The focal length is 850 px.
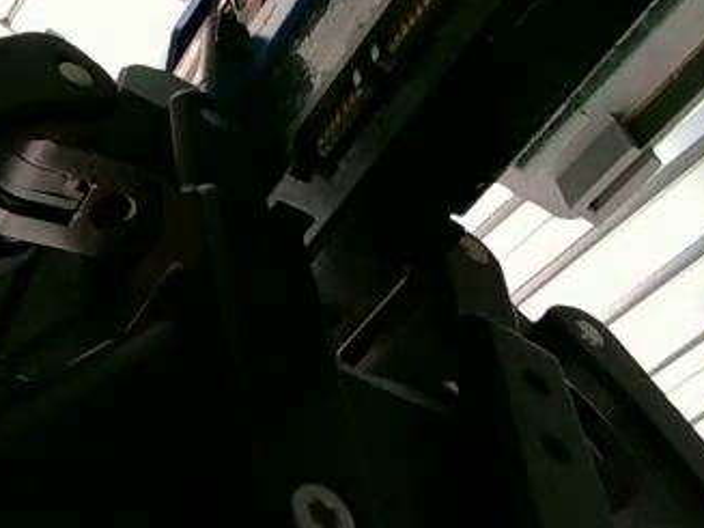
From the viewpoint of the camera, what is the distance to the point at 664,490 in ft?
0.380

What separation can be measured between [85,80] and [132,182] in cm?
1.5

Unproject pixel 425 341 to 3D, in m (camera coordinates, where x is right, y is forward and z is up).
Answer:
(0.009, 0.120, -0.010)

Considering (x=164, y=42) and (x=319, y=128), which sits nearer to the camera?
(x=319, y=128)

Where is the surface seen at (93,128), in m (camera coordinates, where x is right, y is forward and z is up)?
(-0.034, 0.108, 0.018)

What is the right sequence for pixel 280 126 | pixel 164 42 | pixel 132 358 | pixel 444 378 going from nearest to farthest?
pixel 132 358, pixel 444 378, pixel 280 126, pixel 164 42

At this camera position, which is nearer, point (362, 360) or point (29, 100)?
point (29, 100)

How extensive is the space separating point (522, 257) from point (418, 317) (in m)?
0.289

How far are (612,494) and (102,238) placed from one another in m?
0.071

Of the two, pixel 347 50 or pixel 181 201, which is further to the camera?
pixel 347 50

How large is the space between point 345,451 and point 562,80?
0.063 metres

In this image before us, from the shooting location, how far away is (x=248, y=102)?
0.143m

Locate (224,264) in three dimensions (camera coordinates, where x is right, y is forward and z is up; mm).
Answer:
(-13, 88, 0)

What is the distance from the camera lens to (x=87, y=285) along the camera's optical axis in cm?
10.4

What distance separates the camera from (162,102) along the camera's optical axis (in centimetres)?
12.1

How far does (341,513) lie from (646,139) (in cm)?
30.4

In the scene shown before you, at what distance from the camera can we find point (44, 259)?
111 mm

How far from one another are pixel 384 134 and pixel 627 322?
333mm

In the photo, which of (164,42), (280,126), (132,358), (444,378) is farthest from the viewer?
(164,42)

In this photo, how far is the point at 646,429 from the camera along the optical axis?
4.78 inches

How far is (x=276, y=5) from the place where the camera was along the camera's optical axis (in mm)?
152

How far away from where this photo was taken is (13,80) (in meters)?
0.098

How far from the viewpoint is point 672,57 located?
338 millimetres
